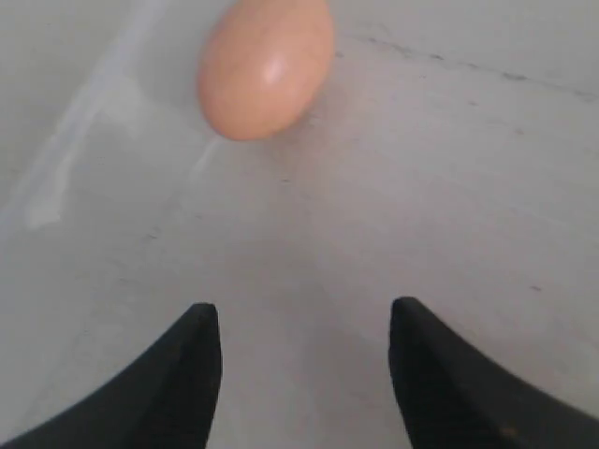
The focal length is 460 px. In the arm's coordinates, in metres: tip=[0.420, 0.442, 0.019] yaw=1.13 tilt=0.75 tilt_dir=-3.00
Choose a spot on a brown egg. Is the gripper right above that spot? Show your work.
Brown egg: pixel (269, 50)
Where the gripper would land: (352, 334)
Error right in the image: about -0.015 m
Error up in the image: about 0.088 m
Image right, in the arm's axes = (cos(yaw), sin(yaw)) = (cos(1.13), sin(1.13)) = (0.427, 0.904)
Image up, in the arm's axes = (-sin(yaw), cos(yaw)) = (-0.904, 0.427)
Move = error right * image right + error up * image up = -0.015 * (0.427, 0.904) + 0.088 * (-0.904, 0.427) = (-0.086, 0.024) m
Target = tip + move = (0.420, 0.442) + (-0.086, 0.024) = (0.334, 0.466) m
Distance to move = sqrt((-0.086)^2 + 0.024^2) = 0.089 m
Lined up (within 0.02 m)? 0.089 >= 0.02, so no
